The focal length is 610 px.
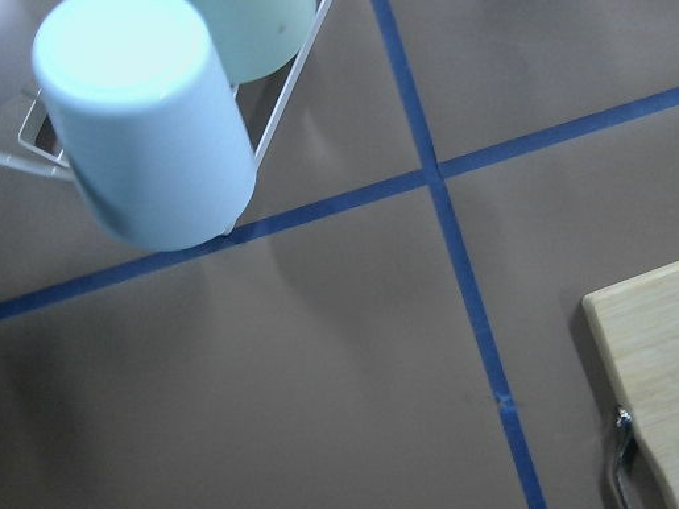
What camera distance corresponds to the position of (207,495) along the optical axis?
13.84 inches

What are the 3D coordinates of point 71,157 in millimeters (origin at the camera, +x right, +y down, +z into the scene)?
(-96, -35, 222)

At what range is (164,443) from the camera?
13.95 inches

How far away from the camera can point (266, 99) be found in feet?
1.164

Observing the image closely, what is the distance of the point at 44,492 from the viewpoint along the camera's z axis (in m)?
0.359

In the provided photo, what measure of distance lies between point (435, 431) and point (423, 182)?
141 millimetres

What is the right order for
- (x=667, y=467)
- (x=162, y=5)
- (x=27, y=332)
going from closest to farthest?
(x=162, y=5)
(x=667, y=467)
(x=27, y=332)

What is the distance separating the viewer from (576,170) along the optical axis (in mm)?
341

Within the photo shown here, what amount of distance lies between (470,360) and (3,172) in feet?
0.964

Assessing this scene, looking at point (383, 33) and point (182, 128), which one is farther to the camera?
point (383, 33)

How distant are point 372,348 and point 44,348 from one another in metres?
0.190

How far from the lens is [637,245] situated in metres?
0.337

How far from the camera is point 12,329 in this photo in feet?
1.190

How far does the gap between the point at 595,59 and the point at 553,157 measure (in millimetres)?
60

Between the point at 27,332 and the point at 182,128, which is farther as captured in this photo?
the point at 27,332

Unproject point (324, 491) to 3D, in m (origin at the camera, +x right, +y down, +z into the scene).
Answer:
(-0.008, 0.133, 0.347)

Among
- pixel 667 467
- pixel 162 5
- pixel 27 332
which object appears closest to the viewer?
pixel 162 5

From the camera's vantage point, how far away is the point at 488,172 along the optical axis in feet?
1.133

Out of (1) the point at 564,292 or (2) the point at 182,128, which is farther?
(1) the point at 564,292

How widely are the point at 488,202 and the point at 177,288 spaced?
185 millimetres

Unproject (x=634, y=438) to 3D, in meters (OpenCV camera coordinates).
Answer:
(0.161, 0.101, 0.330)

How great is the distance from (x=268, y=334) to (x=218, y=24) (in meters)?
0.176

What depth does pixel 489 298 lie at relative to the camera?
344 millimetres
